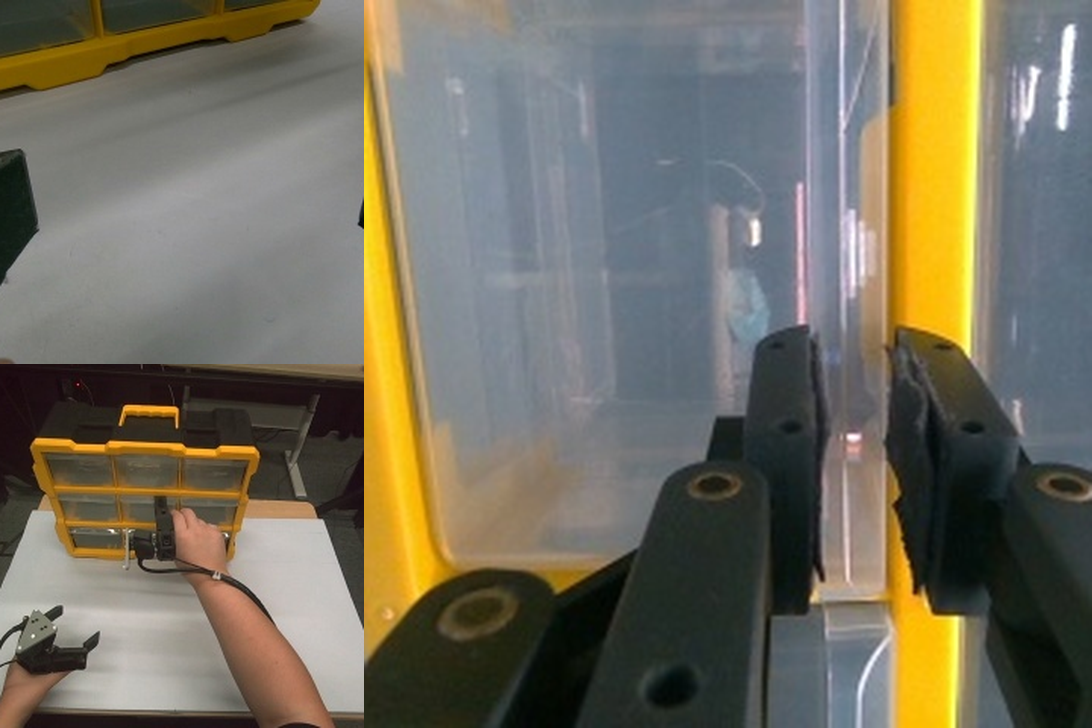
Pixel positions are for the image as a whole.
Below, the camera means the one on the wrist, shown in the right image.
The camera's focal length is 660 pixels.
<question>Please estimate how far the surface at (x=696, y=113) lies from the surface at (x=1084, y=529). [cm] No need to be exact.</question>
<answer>About 14 centimeters apart.</answer>
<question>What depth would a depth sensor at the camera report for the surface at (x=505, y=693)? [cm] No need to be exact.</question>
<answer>5 centimeters.</answer>
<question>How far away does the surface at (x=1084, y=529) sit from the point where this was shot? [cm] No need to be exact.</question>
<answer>6 centimeters.</answer>
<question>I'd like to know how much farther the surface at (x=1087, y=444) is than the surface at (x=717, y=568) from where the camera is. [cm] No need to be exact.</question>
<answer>It's 12 centimeters farther away.</answer>
